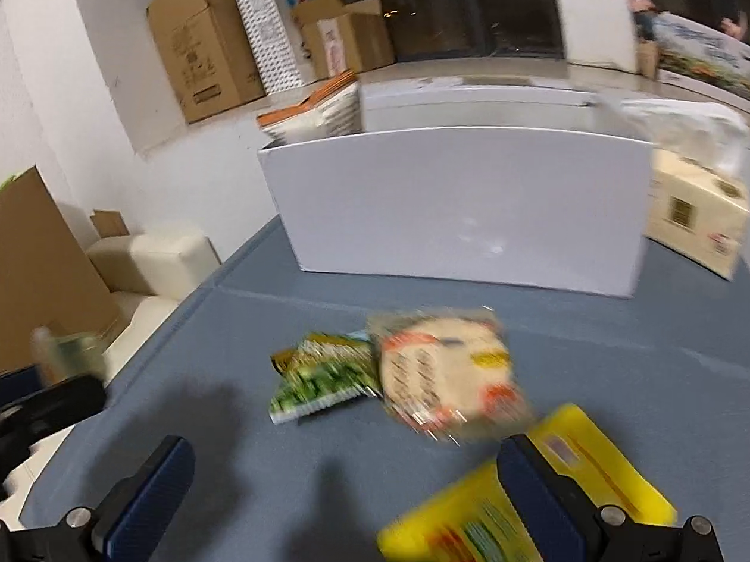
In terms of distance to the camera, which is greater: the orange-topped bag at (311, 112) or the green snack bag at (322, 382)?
orange-topped bag
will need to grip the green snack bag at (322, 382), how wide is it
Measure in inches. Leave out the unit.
2.1
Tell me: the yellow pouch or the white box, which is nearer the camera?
yellow pouch
